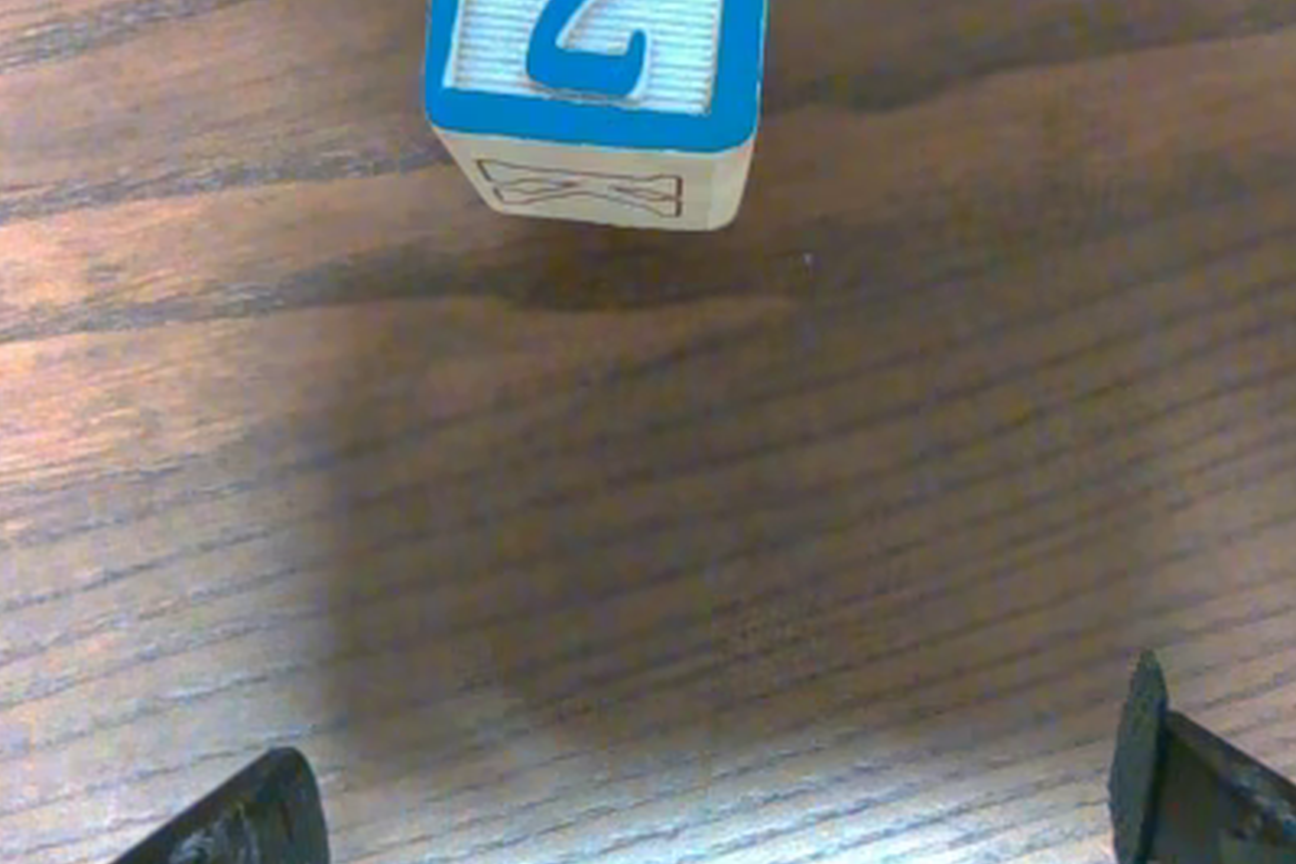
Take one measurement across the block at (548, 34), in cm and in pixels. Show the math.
True size ≈ 2.9 cm
Edge pixels: (431, 25), (761, 52)
Size in pixels = √((761 − 431)² + (52 − 25)²) = 331 px
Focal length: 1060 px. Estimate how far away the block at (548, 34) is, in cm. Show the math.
Distance from the camera = focal length × true size / size in pixels = 1060 × 2.9 / 331 = 9.3 cm
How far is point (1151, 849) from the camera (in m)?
0.091
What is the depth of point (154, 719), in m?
0.120
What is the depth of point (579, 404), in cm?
12.2
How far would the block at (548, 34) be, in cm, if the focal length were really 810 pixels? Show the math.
Distance from the camera = focal length × true size / size in pixels = 810 × 2.9 / 331 = 7.1 cm
